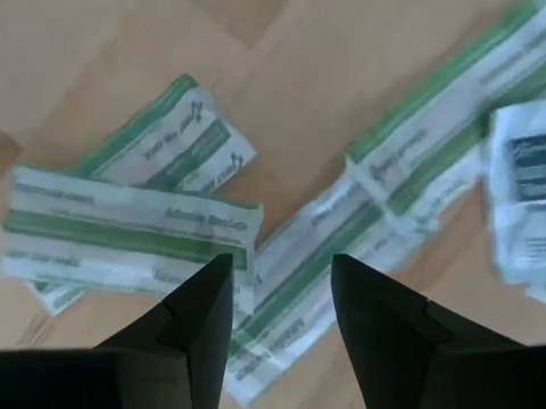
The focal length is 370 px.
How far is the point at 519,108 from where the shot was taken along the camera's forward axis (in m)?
0.12

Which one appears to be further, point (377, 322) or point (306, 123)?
point (306, 123)

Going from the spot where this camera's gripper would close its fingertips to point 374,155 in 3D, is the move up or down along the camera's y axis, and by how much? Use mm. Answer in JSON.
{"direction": "up", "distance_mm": 35}

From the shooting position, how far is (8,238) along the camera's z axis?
0.11m

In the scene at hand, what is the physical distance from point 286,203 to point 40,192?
78mm

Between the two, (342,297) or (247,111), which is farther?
(247,111)

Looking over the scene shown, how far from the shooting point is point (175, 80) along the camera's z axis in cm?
11.8

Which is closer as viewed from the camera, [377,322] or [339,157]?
[377,322]

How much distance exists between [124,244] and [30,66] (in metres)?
0.07

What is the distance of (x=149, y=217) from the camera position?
0.385ft

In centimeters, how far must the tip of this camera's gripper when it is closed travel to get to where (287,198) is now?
2.5

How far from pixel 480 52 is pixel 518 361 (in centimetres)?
10.9

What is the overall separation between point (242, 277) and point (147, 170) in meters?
0.05

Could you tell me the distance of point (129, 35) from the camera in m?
0.12

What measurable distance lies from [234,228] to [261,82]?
1.91 inches

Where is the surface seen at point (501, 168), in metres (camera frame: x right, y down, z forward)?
(0.073, -0.011, 0.122)

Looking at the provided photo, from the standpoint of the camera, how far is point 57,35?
116 mm

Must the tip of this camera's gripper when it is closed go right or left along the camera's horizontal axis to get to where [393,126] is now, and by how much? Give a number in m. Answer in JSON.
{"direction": "right", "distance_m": 0.034}

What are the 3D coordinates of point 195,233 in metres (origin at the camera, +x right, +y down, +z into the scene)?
(-0.025, 0.009, 0.117)

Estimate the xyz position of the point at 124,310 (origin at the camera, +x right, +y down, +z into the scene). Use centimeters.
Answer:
(-5.0, 3.6, 12.1)

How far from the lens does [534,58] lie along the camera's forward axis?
12.1 cm

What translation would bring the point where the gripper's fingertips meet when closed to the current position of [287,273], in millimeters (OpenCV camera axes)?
(0, 3, 12)

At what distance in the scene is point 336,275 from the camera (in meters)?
0.10

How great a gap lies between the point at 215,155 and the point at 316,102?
0.04 metres

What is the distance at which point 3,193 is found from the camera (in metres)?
0.12
